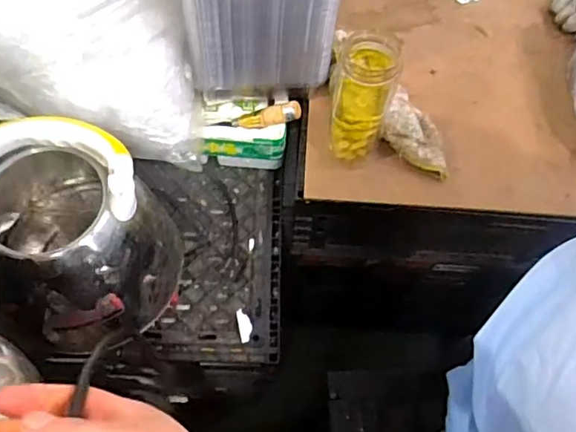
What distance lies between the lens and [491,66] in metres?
0.762

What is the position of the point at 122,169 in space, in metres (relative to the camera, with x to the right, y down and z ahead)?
(-0.163, -0.046, 0.538)

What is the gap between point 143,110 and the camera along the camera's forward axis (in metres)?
0.655

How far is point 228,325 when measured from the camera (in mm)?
701

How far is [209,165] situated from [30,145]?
0.922 ft

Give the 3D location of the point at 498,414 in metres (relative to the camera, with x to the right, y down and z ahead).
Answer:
(0.171, 0.162, 0.447)

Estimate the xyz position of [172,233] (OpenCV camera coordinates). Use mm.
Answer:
(-147, 22, 694)

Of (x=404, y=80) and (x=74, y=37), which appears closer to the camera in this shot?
(x=74, y=37)

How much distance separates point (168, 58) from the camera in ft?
2.142

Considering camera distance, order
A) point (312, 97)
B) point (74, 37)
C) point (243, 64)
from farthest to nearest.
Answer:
point (312, 97)
point (243, 64)
point (74, 37)

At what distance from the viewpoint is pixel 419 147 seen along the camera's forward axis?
68.2cm

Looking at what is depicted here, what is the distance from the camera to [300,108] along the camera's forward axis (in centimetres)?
71.9

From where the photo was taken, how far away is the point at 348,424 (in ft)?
2.301

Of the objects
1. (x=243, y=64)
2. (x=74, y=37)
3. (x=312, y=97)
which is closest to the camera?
(x=74, y=37)

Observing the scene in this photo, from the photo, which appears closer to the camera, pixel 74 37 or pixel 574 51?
pixel 74 37

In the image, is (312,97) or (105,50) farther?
(312,97)

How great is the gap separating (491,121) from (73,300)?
1.844 ft

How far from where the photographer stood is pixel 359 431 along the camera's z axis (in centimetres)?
70.2

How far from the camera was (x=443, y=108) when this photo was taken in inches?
28.81

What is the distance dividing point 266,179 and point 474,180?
0.283 metres

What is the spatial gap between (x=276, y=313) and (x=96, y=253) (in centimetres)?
25.5

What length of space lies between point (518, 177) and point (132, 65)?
1.616 feet

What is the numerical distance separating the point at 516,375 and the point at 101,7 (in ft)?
1.789
